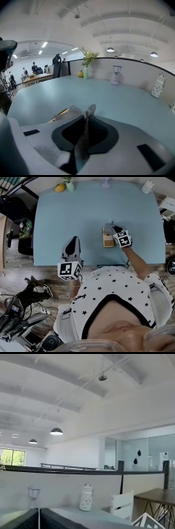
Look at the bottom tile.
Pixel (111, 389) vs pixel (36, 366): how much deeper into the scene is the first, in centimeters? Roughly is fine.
~158 centimeters
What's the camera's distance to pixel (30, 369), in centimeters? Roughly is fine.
~284 centimeters
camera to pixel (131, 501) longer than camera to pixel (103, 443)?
no
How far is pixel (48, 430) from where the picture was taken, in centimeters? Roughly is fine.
~632 centimeters
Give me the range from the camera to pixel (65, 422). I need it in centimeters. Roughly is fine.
~634 centimeters
